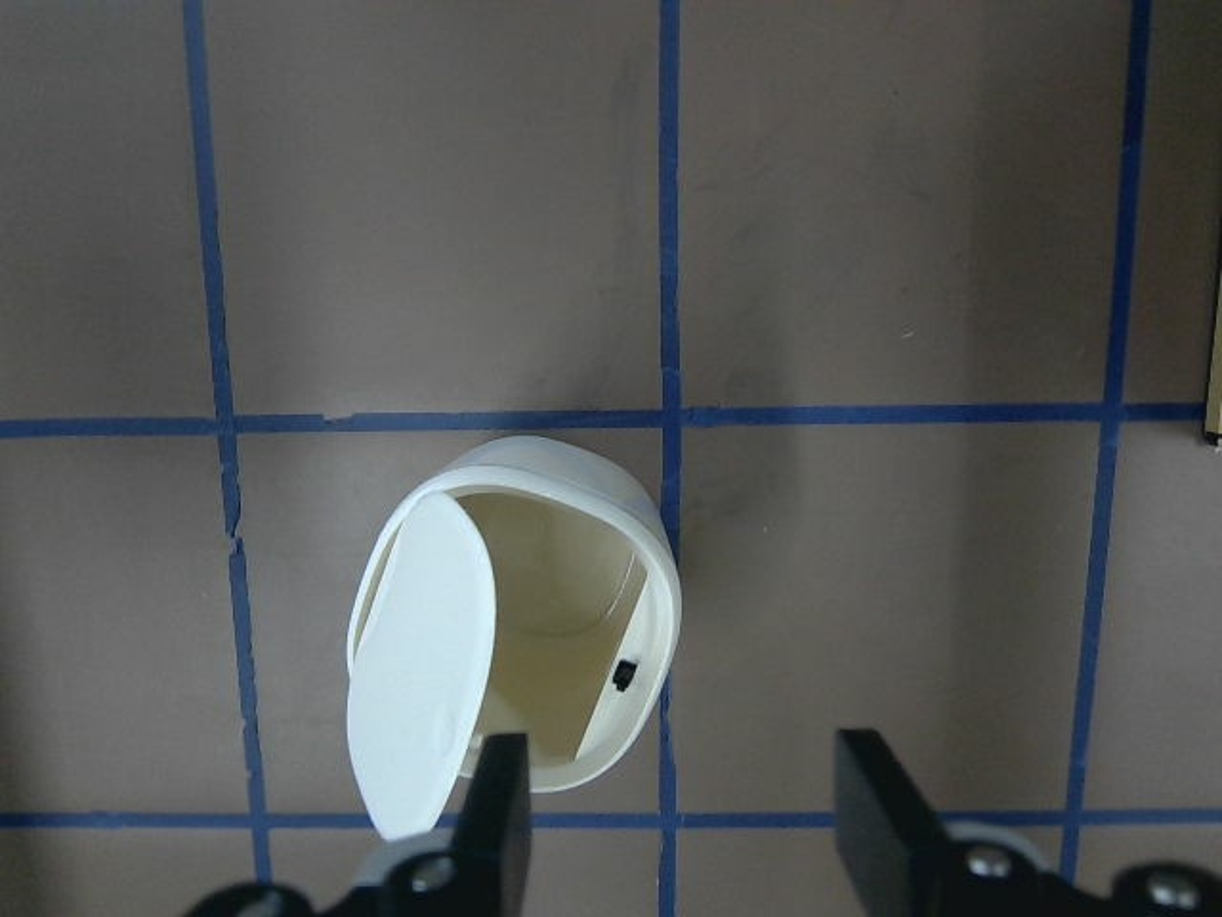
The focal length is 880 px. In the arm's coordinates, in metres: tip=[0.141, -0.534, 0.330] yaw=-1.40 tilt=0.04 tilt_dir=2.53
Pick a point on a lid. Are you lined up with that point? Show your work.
Lid: at (422, 660)
Where the gripper would land: (659, 544)
Error right in the picture: about -0.085 m
Error up in the picture: about -0.030 m
Picture right, in the arm's axes = (cos(yaw), sin(yaw)) = (cos(-1.40), sin(-1.40)) = (0.170, -0.985)
Picture up, in the arm's axes = (-sin(yaw), cos(yaw)) = (0.985, 0.170)
Move = error right * picture right + error up * picture up = -0.085 * (0.170, -0.985) + (-0.030) * (0.985, 0.170) = (-0.044, 0.079) m
New position = tip + move = (0.141, -0.534) + (-0.044, 0.079) = (0.097, -0.455) m
Length of the move = sqrt((-0.044)^2 + 0.079^2) = 0.090 m
Lined up (within 0.02 m)? 0.090 >= 0.02, so no
